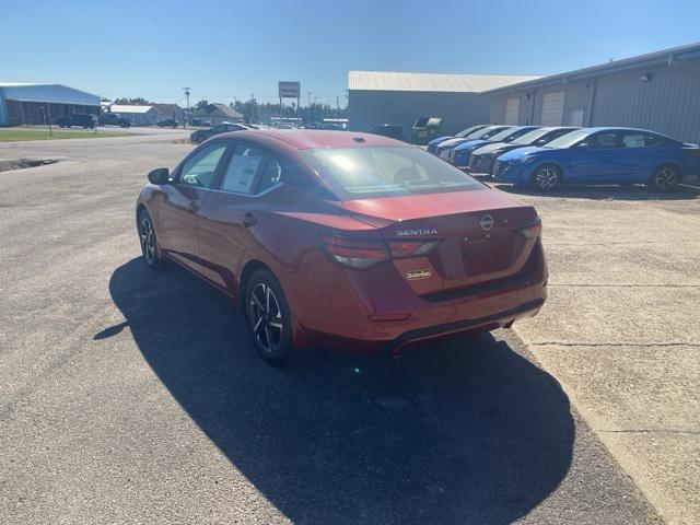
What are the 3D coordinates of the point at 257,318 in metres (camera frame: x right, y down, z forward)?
(-0.67, 0.41, 3.96)

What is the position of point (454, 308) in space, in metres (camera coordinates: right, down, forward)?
(0.61, 0.27, 3.19)

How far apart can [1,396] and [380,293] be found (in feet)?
8.19

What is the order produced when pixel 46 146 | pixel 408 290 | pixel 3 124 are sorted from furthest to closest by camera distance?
pixel 3 124 > pixel 46 146 > pixel 408 290

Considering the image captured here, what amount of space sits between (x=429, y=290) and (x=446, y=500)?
112cm

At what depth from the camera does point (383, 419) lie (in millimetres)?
3215

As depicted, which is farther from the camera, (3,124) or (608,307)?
(3,124)

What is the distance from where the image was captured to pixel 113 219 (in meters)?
9.40

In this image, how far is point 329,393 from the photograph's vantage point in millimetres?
3521

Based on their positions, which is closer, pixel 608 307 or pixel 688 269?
pixel 608 307

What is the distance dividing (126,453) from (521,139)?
52.6ft

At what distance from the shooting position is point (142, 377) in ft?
12.1

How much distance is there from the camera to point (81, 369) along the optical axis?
381 centimetres

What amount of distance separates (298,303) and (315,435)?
805 mm

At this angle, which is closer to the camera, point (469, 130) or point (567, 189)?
point (567, 189)

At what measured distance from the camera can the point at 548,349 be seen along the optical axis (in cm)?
417

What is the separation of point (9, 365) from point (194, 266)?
164 centimetres

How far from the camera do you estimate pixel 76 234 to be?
8117mm

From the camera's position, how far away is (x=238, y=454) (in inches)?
113

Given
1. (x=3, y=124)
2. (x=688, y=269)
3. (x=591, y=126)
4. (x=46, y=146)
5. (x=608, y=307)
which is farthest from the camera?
(x=3, y=124)

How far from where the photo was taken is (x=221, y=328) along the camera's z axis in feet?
15.0

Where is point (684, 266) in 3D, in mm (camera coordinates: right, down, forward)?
(3892, 45, 6340)

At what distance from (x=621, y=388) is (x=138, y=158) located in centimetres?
2438
